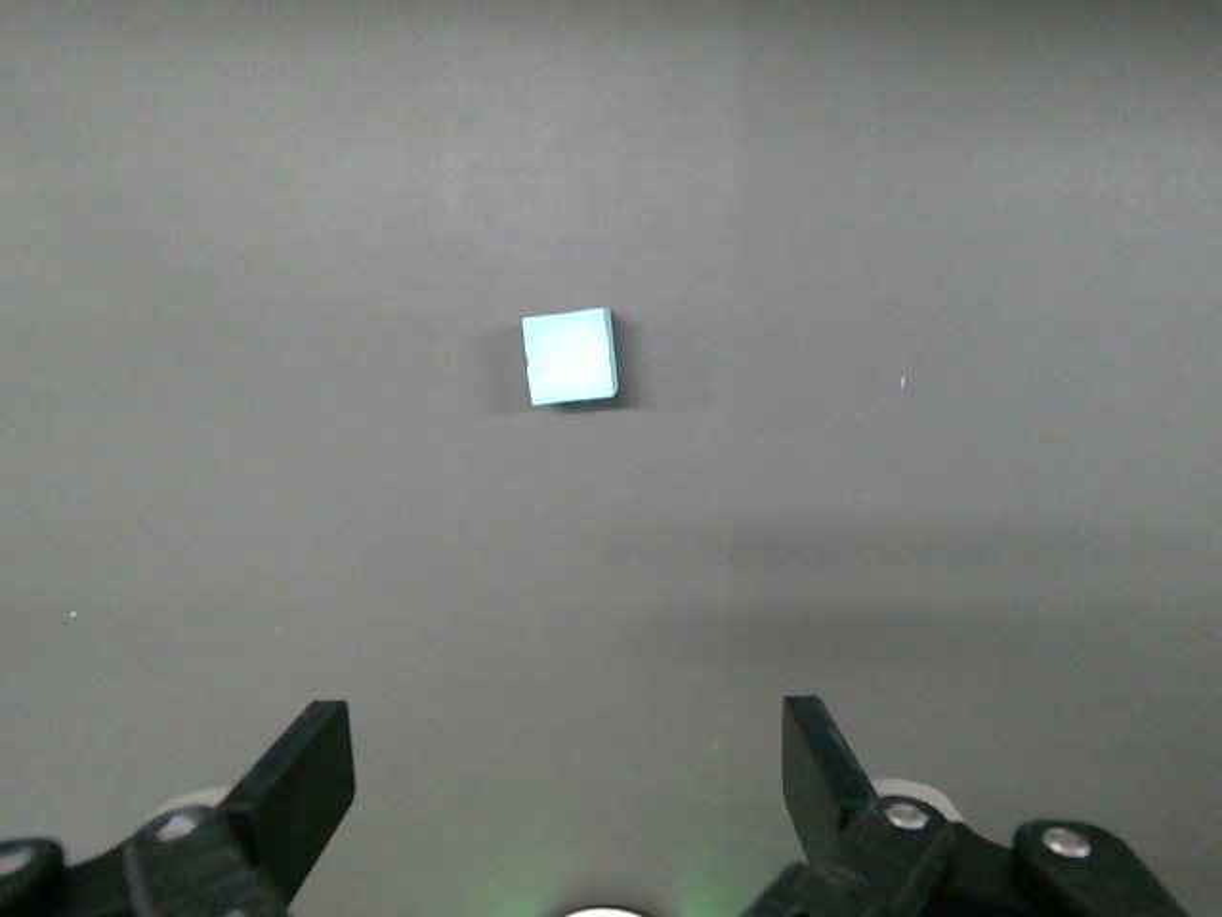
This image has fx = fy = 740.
Q1. Is the blue block @ column 569, row 344 more than 3.3 inches wide, edge to edge? Answer yes or no.
A1. No.

Q2. What distance is the blue block @ column 569, row 344 from the camera at?
A2. Depth: 20.5 inches.

